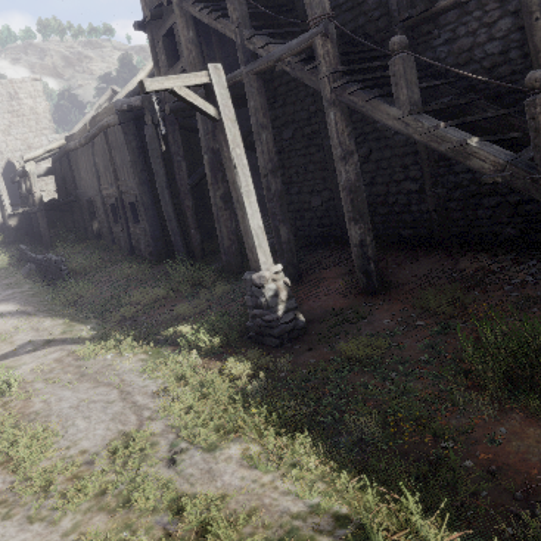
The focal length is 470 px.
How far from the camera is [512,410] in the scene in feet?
18.1

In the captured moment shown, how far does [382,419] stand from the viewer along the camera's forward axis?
562cm

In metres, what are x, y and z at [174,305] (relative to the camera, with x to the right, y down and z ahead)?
(-2.41, 0.83, 11.57)

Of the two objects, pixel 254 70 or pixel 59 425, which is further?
pixel 254 70

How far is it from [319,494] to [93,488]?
247cm

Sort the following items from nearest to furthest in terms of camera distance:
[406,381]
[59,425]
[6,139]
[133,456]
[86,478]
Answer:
[86,478]
[133,456]
[406,381]
[59,425]
[6,139]

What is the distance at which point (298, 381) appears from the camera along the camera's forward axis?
6.80 meters

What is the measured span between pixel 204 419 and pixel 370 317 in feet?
12.3

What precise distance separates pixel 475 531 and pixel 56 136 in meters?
36.7

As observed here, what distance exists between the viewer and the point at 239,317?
9937 millimetres

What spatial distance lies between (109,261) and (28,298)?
4226 millimetres

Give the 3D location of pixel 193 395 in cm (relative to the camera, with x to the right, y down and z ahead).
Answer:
(-115, 177, 696)

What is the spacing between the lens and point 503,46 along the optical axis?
8345mm

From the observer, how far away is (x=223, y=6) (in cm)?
1062

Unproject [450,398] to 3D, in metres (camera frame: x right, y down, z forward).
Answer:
(1.99, 1.41, 5.88)

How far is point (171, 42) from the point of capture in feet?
43.0

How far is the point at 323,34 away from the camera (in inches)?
329

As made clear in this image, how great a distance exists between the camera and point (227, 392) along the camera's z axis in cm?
685

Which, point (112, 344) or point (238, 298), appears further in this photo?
point (238, 298)

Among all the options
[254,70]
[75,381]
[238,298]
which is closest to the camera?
[75,381]

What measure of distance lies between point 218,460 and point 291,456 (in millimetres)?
786

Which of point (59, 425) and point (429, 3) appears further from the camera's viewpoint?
point (429, 3)

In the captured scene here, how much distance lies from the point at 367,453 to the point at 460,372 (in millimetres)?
1589
